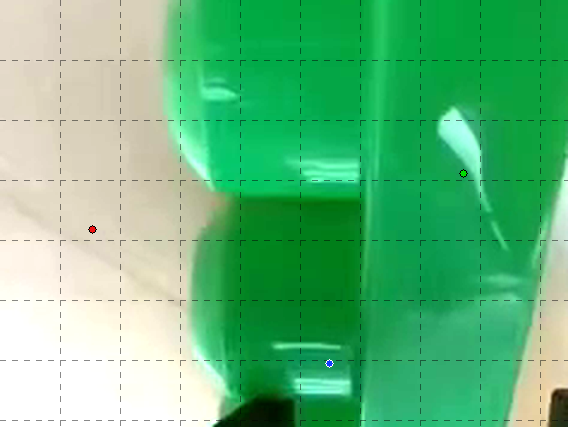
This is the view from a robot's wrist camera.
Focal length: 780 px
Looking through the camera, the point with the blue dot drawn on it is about 93 mm away.
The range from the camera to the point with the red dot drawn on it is 113 mm.
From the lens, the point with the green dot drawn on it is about 78 mm away.
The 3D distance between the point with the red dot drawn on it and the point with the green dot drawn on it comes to 58 mm.
